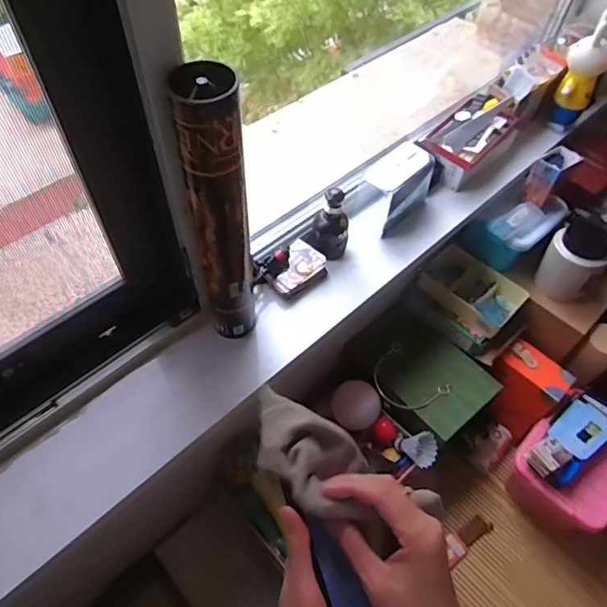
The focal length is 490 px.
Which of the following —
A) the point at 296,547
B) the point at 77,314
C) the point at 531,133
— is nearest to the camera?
the point at 296,547

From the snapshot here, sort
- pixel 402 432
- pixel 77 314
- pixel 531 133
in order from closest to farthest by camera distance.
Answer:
pixel 77 314 < pixel 402 432 < pixel 531 133

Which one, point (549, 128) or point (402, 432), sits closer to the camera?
point (402, 432)

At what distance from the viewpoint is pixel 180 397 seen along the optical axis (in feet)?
2.31

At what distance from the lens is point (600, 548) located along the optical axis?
1.02m

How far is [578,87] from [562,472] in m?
0.75

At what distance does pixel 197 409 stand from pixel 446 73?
0.90 meters

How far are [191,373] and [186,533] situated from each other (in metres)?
0.38

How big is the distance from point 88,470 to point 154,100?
0.47 meters

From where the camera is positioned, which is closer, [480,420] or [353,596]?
[353,596]

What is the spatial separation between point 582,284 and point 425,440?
44.0 centimetres

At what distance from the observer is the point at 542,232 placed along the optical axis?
1001 millimetres

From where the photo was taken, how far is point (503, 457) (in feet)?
3.67

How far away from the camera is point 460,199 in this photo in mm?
940

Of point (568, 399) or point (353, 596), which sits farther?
point (568, 399)

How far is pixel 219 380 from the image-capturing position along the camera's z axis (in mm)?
710

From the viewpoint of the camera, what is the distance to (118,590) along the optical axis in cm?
82.5

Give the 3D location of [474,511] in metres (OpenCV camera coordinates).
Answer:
(0.364, 0.444, 1.039)

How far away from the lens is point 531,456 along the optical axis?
36.68 inches

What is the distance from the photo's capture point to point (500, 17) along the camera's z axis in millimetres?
1103

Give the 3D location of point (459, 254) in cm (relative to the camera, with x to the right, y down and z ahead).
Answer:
(33.7, -10.5, 106.1)

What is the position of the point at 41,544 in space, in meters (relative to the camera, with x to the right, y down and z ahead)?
(-0.320, 0.294, 0.589)

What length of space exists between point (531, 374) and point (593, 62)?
0.61 meters
